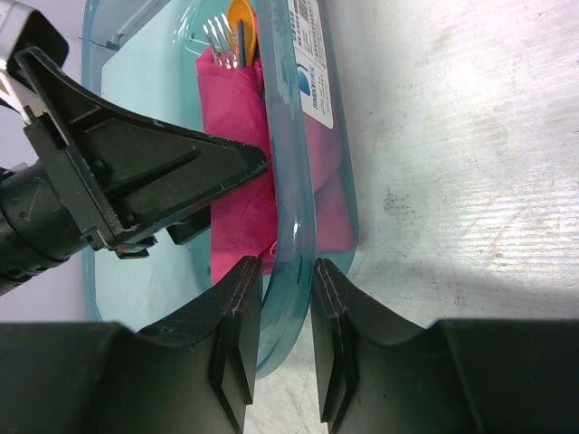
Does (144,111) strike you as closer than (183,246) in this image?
No

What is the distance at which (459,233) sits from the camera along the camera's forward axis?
0.171m

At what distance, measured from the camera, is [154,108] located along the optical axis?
41.5 cm

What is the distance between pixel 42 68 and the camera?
162mm

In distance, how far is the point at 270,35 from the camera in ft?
0.495

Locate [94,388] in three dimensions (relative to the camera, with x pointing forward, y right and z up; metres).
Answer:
(0.030, -0.016, -0.015)

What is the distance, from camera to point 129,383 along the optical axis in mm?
36

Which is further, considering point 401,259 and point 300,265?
point 401,259

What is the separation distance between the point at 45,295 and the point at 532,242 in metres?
0.587

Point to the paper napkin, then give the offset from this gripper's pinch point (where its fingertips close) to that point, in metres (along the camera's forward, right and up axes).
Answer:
(242,219), offset (0.076, -0.025, 0.017)

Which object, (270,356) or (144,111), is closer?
(270,356)

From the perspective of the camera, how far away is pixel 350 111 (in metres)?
0.221

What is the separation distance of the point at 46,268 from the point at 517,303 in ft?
0.822

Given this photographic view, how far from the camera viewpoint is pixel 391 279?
194 mm

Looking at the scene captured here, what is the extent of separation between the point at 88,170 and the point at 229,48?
0.588 ft

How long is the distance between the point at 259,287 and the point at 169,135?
9.5 centimetres

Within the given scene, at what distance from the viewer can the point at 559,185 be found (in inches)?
5.71

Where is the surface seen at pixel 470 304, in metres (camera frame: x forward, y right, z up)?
(0.165, 0.086, -0.041)
